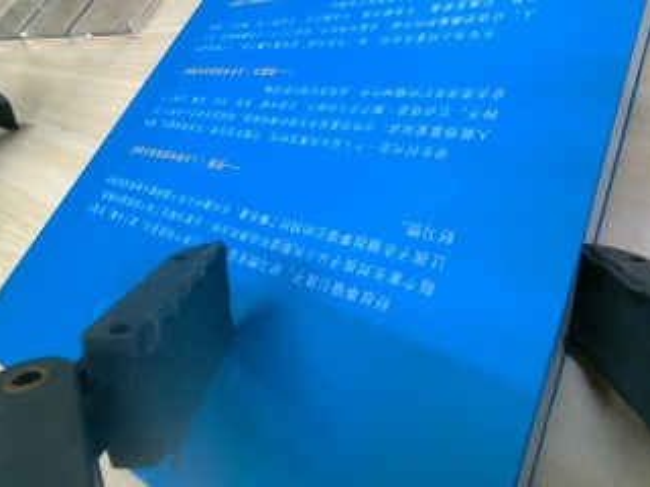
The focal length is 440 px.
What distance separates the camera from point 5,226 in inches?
9.52

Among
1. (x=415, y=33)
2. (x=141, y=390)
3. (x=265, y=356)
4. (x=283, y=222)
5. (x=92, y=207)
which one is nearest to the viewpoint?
(x=141, y=390)

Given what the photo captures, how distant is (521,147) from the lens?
0.090m

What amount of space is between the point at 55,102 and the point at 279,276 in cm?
26.0

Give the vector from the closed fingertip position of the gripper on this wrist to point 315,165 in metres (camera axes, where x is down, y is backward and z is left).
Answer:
(-0.028, -0.013, 0.020)

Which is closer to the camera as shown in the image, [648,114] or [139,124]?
[648,114]

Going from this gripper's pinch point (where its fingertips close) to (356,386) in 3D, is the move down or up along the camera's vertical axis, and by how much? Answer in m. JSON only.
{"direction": "down", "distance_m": 0.020}

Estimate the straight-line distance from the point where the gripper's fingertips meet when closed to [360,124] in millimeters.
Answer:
43

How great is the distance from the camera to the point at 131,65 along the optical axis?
0.871 feet

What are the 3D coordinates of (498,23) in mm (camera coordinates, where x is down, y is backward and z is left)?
(-61, -117, -48)

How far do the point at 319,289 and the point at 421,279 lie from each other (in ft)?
0.075

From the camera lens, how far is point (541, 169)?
8.5cm

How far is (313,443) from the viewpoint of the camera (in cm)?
8.1

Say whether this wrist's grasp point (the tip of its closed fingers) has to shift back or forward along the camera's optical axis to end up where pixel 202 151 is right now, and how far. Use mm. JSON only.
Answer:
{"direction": "forward", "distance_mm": 56}

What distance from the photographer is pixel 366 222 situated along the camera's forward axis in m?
0.100

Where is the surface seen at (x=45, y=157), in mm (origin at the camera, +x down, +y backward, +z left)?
(-48, -259, 155)

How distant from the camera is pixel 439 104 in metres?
0.110

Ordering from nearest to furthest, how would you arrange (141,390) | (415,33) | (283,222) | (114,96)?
1. (141,390)
2. (283,222)
3. (415,33)
4. (114,96)

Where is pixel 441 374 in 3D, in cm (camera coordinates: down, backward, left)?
(2.3, -7.6, -2.0)

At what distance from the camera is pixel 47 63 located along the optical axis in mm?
323

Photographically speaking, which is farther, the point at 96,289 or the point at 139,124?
the point at 139,124

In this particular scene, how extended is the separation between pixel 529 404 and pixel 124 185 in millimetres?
166

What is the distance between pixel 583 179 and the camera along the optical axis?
8.0 centimetres

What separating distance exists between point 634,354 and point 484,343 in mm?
24

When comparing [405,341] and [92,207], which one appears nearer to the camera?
[405,341]

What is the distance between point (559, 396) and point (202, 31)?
0.708 feet
